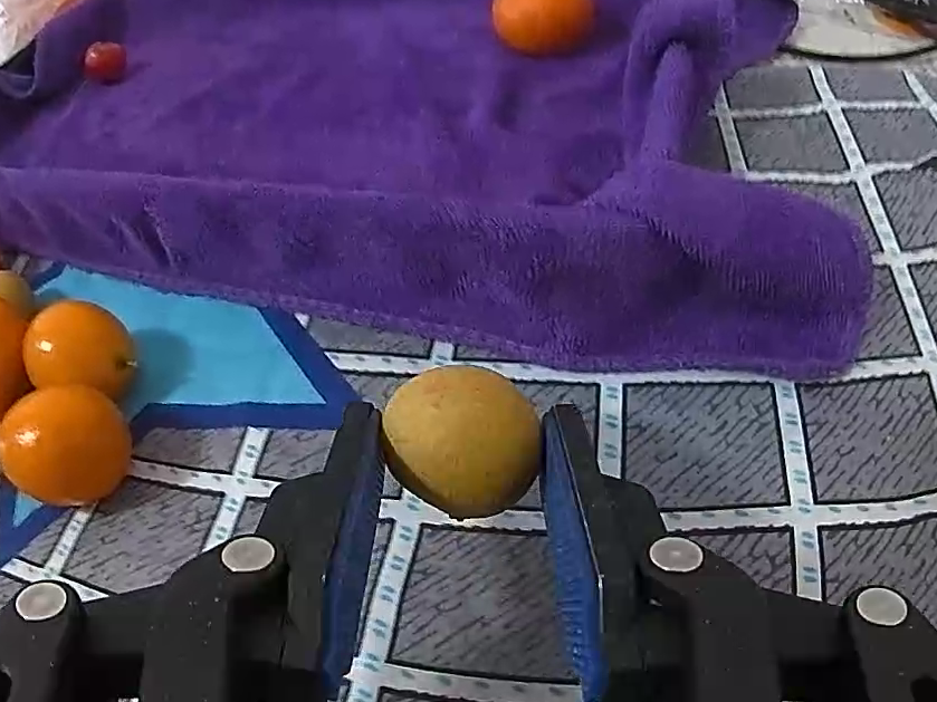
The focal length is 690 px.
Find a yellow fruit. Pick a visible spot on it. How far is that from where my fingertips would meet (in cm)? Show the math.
Where the fingertips would meet: pixel (468, 438), depth ≈ 12.9 cm
Yellow fruit: pixel (462, 442), depth ≈ 10.6 cm
Ahead = object depth − fingertip depth = 10.6 − 12.9 = -2.3 cm
Right of the fingertips ≈ -0.1 cm
Down from the fingertips ≈ -0.6 cm
Straight-line distance = √(ahead² + right² + down²) = √((-2.3)² + (-0.1)² + (-0.6)²) = 2.4 cm
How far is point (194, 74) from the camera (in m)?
0.303
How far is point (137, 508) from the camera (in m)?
0.147
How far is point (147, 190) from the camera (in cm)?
18.1
